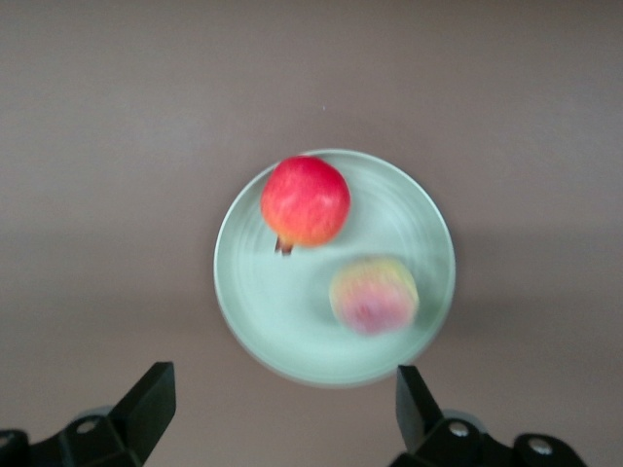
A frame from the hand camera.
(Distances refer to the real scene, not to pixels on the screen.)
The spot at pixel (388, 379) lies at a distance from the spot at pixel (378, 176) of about 0.21 meters.
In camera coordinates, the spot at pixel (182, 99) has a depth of 0.37 meters.
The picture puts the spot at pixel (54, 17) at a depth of 0.37 meters.
